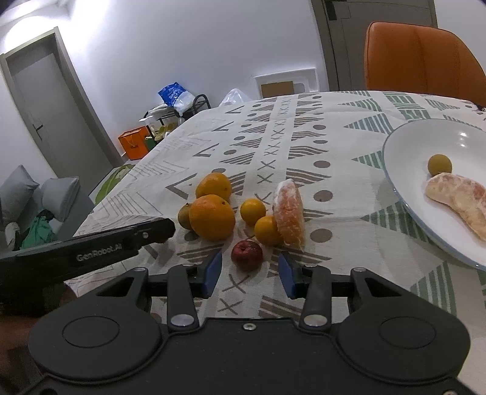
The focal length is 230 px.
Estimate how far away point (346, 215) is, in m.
0.185
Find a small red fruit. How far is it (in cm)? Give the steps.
Location: (247, 254)
Edges: (232, 260), (262, 250)
Size in pixels = √((262 - 232)² + (260 - 250)²) = 32 px
Physical size ≈ 2.5 cm
Depth = focal length × physical size / size in pixels = 230 × 2.5 / 32 = 18.0 cm
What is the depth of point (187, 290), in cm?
7.3
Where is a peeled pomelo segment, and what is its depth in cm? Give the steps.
Location: (287, 202)
Edges: (273, 216), (303, 213)
Size in pixels = √((303 - 273)² + (216 - 213)²) = 30 px
Physical size ≈ 2.2 cm
Depth = focal length × physical size / size in pixels = 230 × 2.2 / 30 = 16.9 cm
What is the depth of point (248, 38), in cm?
132.0
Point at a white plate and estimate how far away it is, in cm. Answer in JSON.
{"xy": [409, 147], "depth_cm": 18.9}
